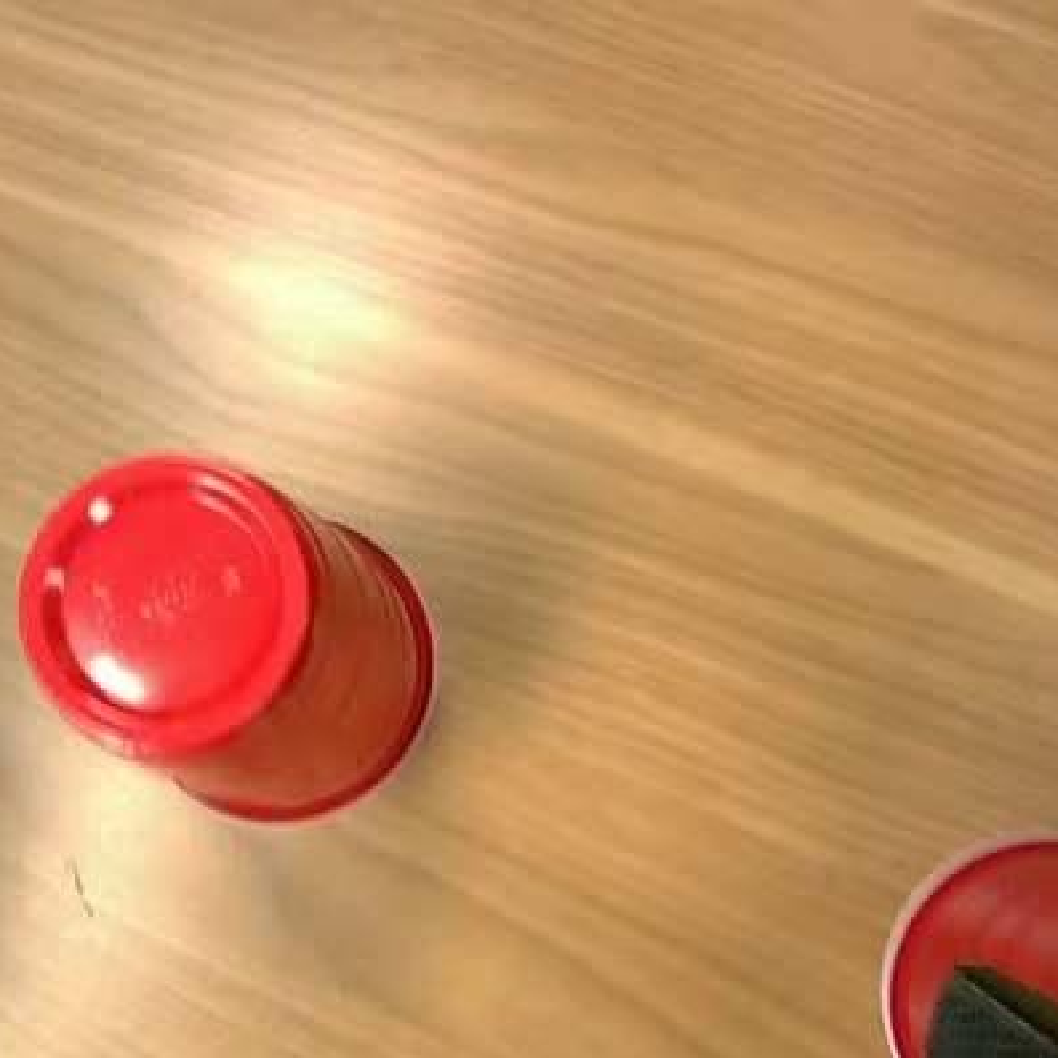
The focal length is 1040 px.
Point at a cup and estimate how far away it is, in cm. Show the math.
Position in the image: (219, 632)
Edges: (158, 767), (295, 505)
Apparent span = sqrt((295 - 158)^2 + (767 - 505)^2) = 296 px
Real span ≈ 6.0 cm
Depth = focal length * real span / apparent span = 1040 * 6.0 / 296 = 21.1 cm
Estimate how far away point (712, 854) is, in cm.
30.3
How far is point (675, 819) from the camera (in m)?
0.30
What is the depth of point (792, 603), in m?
0.31
